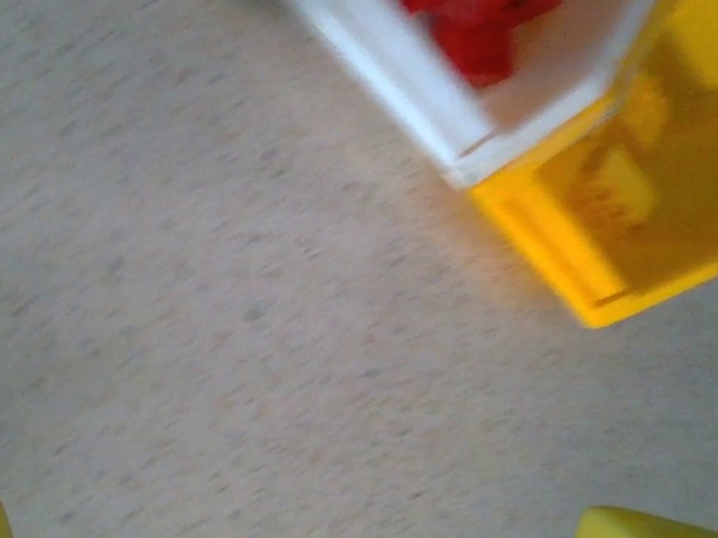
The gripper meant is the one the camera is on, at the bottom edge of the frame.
Where's the white bin at pixel 399,84 relative to you, gripper frame, all three ways?
Answer:
1.8 inches to the right / 2.1 inches up / 7.6 inches forward.
How much reach is still needed along the approach axis to get level with the yellow bin at pixel 633,208?
Answer:
Approx. 9.9 inches.
Left or right of the gripper: the yellow bin at pixel 633,208?
Answer:
Right.
